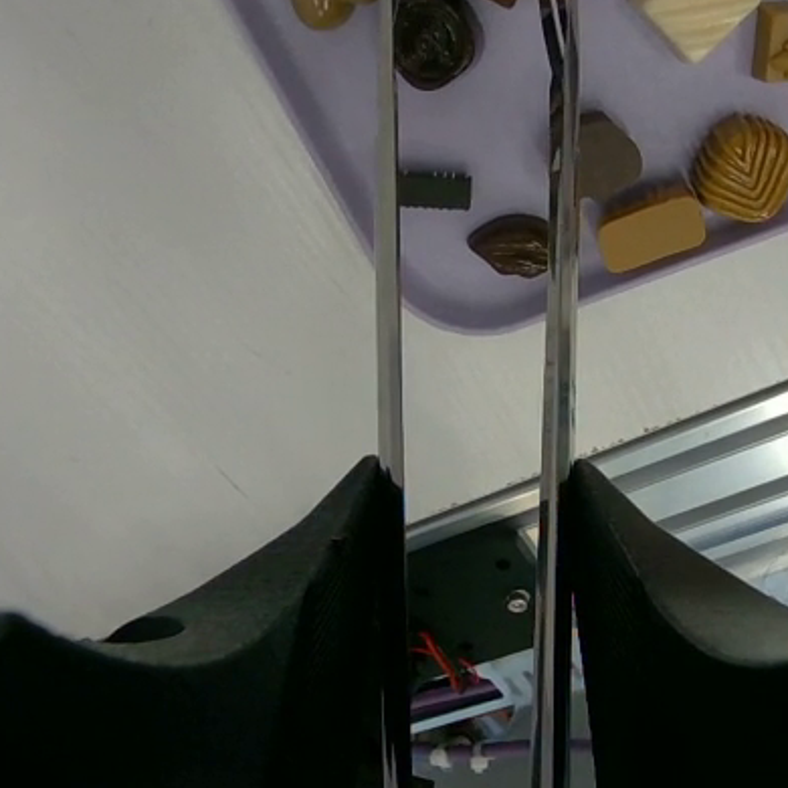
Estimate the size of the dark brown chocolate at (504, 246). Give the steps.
True size ≈ 2.5 cm
Edges: (469, 246), (546, 246)
Size in the image = 546 − 469 = 77 px
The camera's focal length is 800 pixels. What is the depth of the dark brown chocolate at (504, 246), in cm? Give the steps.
Depth = focal length × true size ÷ size in the image = 800 × 2.5 ÷ 77 = 26.0 cm
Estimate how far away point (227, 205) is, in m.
0.262
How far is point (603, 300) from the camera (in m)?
0.276
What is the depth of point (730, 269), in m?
0.267
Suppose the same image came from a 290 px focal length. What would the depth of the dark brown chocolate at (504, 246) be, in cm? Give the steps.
Depth = focal length × true size ÷ size in the image = 290 × 2.5 ÷ 77 = 9.4 cm
